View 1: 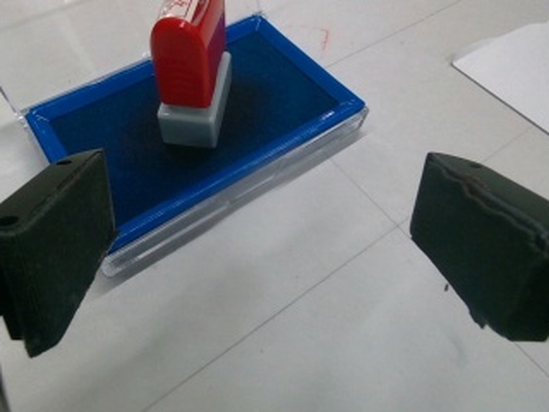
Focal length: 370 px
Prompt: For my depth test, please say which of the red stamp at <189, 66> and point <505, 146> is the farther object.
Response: point <505, 146>

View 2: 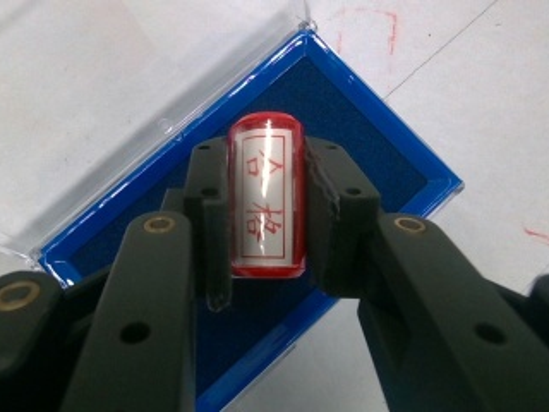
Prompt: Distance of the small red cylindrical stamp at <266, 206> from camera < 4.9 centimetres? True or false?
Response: false

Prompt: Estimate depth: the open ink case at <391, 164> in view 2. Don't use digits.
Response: fourteen centimetres

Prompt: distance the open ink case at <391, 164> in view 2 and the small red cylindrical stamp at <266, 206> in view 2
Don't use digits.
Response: six centimetres

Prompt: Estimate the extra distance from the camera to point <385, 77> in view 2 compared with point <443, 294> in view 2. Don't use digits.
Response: ten centimetres

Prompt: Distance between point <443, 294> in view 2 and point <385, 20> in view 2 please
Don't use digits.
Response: fourteen centimetres

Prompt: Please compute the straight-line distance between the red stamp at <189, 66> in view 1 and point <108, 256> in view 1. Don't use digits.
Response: seven centimetres

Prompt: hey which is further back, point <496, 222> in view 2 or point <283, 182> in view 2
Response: point <496, 222> in view 2

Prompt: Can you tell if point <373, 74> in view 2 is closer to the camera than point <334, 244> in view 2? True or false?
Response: false

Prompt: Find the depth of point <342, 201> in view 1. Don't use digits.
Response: seventeen centimetres

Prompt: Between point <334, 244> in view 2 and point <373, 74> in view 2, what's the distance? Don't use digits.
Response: ten centimetres

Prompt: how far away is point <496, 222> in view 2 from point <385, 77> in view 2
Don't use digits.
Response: seven centimetres

